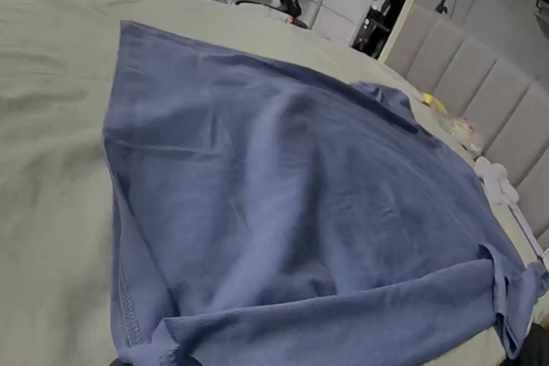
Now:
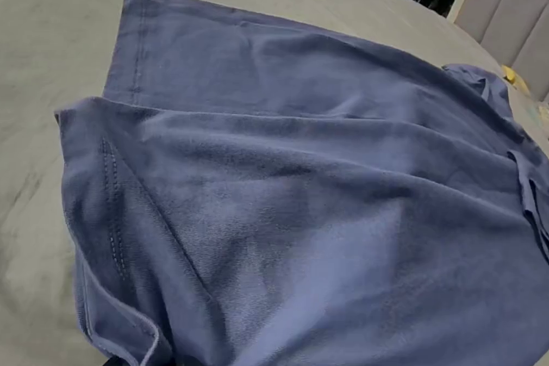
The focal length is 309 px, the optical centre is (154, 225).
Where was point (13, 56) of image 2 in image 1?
[54, 47]
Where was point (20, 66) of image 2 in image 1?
[61, 51]
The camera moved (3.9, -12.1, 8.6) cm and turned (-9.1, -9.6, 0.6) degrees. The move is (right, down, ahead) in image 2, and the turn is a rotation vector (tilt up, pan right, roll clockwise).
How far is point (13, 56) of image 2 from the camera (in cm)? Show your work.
In image 1: (54, 47)
Lens distortion: too large to triangulate
Depth ~ 19.5 cm
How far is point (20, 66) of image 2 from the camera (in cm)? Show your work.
In image 1: (61, 51)
Lens distortion: too large to triangulate
Depth ~ 18.8 cm
